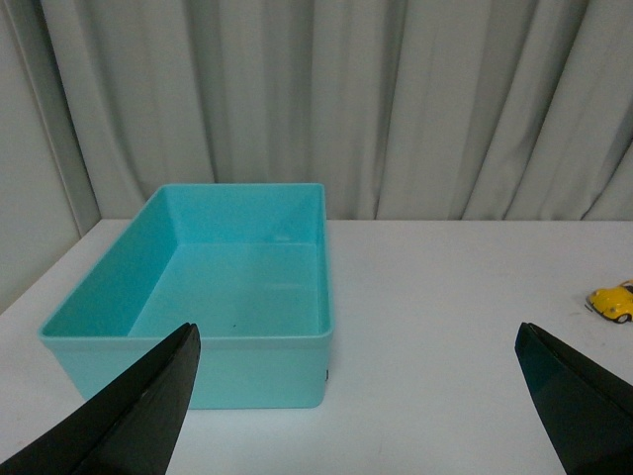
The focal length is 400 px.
The direct distance between the surface at [236, 425] and the surface at [442, 17] works out to 21.3 in.
The distance from the camera to the surface at [236, 425] comes out to 14.1 in.
Measured in 3D, the distance from the surface at [620, 272] to the surface at [25, 183] is 34.2 in.
In terms of distance to the camera, between the surface at [600, 206] and the surface at [620, 272] the larger belongs to the surface at [600, 206].
Comparing the surface at [25, 183] with the surface at [628, 266], the nearer to the camera is the surface at [25, 183].
The surface at [442, 17] is at a depth of 20.2 in.
Seen from the camera, the surface at [530, 150] lies at a depth of 24.9 in.
